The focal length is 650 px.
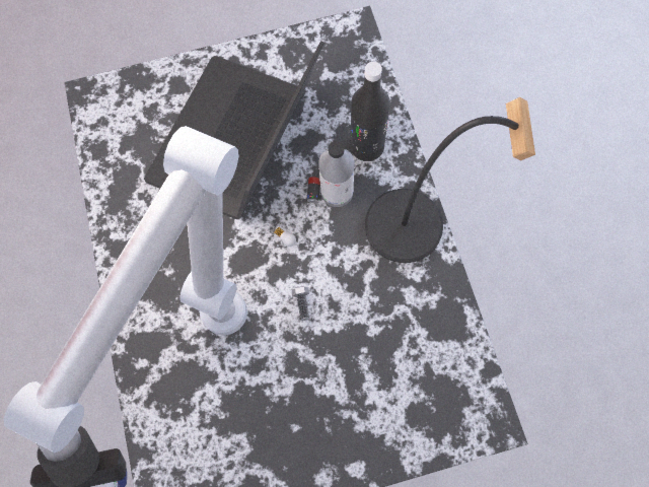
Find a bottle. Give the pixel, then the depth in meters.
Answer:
[369,116], 1.245 meters

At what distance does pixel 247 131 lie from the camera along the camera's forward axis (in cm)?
144.4

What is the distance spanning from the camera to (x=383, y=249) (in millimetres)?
1345

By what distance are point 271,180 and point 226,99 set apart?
22.0 cm

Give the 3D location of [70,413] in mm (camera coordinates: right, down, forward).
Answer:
(-346, 231, 884)

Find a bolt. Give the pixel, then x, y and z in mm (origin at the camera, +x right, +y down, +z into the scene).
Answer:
(301, 301), at (-46, 118, 1310)

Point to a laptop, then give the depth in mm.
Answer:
(237, 121), 1454 mm

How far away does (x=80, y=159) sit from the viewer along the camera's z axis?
4.751 ft

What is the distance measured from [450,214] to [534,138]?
449 mm

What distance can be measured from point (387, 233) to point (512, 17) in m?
1.66

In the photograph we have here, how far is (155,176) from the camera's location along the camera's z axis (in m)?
1.42

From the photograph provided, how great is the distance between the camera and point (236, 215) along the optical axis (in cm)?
138.4

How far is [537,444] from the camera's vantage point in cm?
210.0

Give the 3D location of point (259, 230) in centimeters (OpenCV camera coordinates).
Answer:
(-13.9, -2.7, 138.4)

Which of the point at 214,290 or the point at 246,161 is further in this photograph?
the point at 246,161

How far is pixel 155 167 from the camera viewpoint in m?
1.42

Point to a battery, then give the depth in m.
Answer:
(313, 190), 1.382 m

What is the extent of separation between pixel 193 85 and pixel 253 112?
0.16 meters

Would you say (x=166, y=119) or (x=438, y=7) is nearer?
(x=166, y=119)

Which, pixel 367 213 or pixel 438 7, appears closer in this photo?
pixel 367 213

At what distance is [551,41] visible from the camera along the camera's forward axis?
101.17 inches
